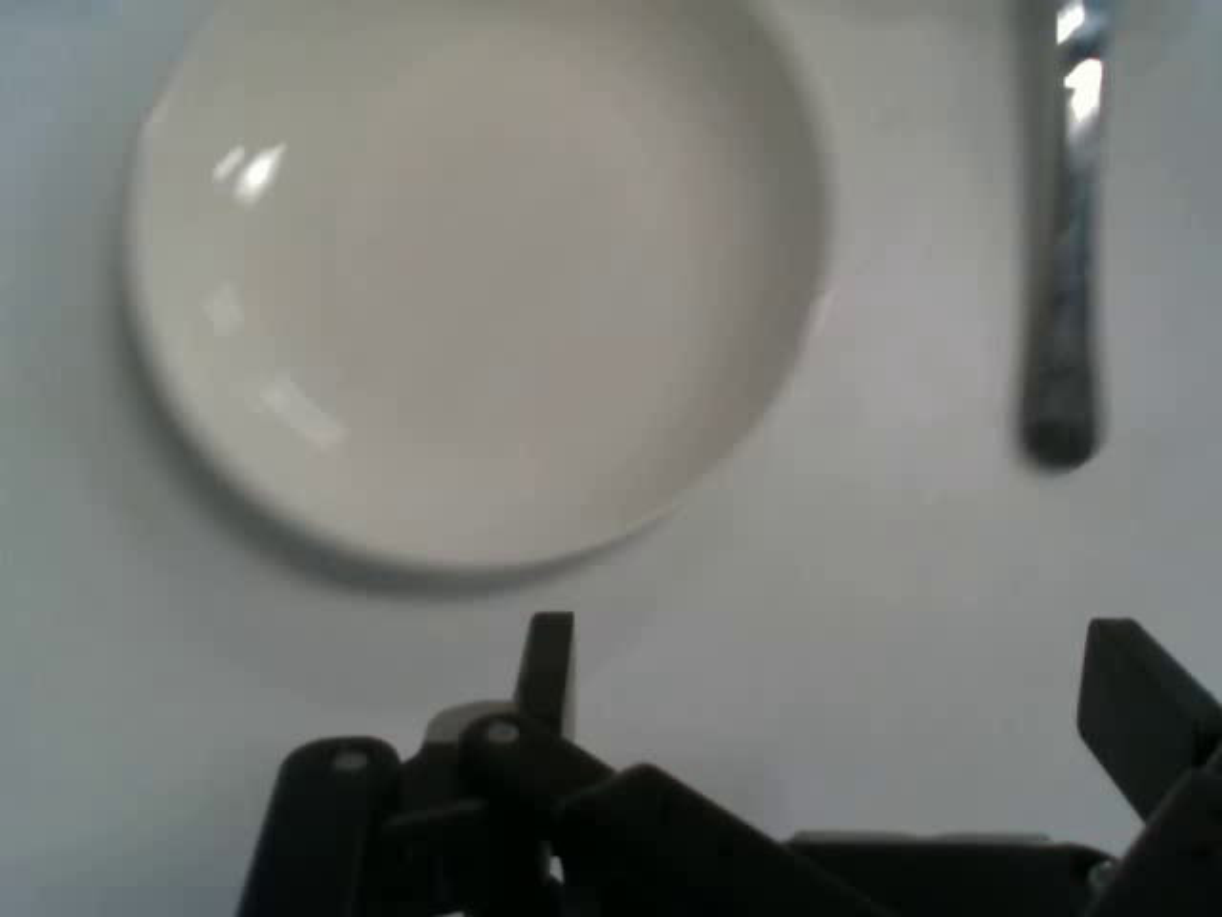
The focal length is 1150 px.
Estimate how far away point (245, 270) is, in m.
0.305
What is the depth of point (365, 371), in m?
0.309
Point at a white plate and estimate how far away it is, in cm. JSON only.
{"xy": [478, 258], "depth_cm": 31.5}
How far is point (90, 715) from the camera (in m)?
0.299
